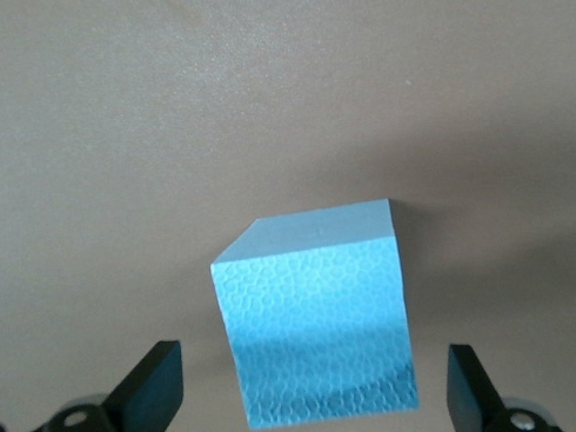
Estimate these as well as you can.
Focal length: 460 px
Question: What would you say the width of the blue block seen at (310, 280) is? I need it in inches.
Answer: 2.2 in

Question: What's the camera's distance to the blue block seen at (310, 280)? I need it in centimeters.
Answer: I'd say 14.0 cm.

